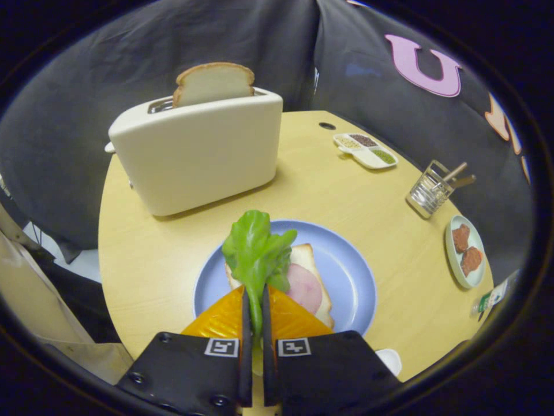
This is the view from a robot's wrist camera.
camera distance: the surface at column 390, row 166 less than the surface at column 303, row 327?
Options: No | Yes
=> No
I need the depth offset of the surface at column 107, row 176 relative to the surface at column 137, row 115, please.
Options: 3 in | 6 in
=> 6 in
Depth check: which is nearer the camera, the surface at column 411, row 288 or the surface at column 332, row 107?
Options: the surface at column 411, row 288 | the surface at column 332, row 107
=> the surface at column 411, row 288
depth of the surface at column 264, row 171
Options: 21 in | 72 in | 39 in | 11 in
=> 11 in
